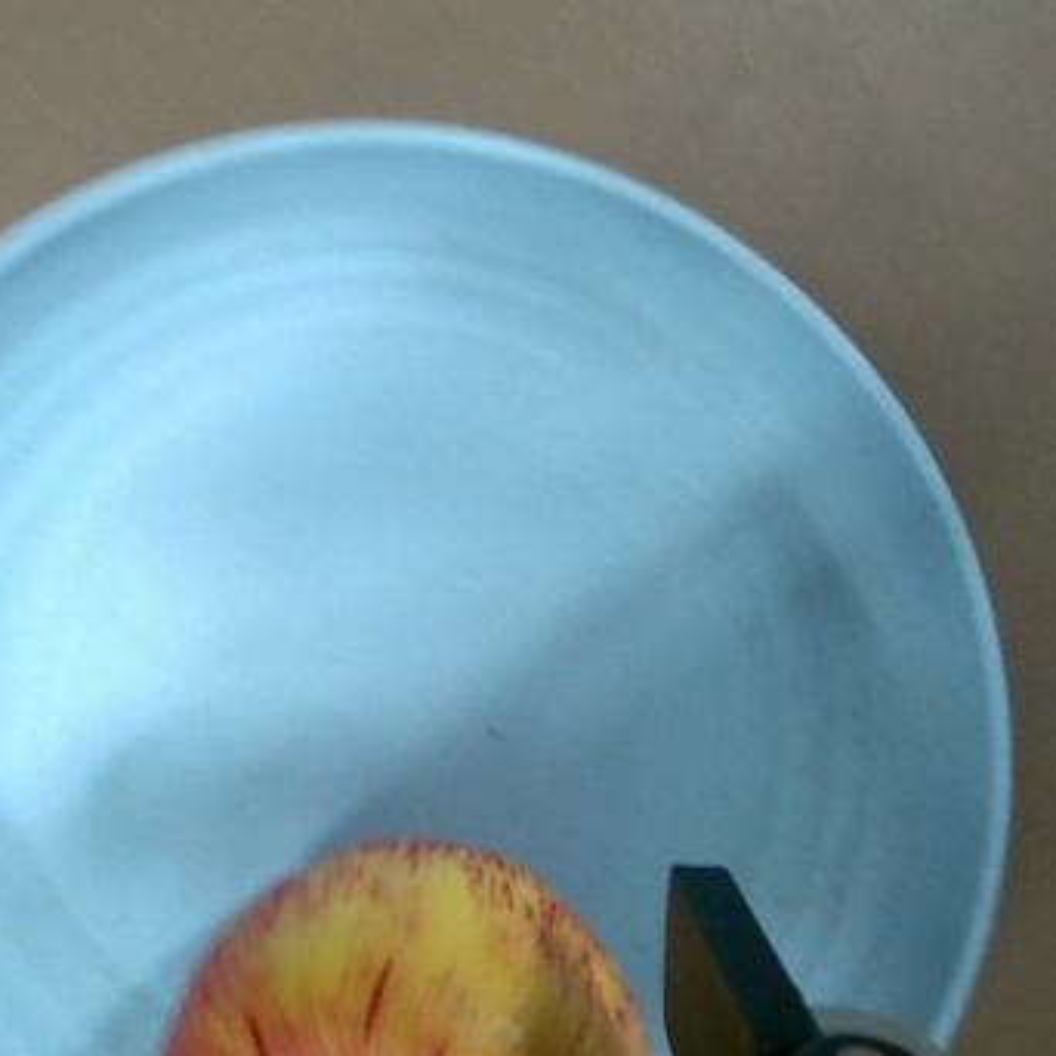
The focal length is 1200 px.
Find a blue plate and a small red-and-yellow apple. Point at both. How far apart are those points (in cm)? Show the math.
Blue plate: pixel (344, 483), depth ≈ 20.7 cm
Small red-and-yellow apple: pixel (406, 1032), depth ≈ 15.0 cm
Difference across the image ≈ 7.0 cm
Depth difference = 20.7 - 15.0 = 5.7 cm
Total distance = sqrt(difference across the image^2 + depth difference^2) = sqrt(7.0^2 + 5.7^2) = 9.0 cm
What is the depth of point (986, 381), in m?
0.215
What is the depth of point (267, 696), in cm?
20.7
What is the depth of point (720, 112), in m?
0.215
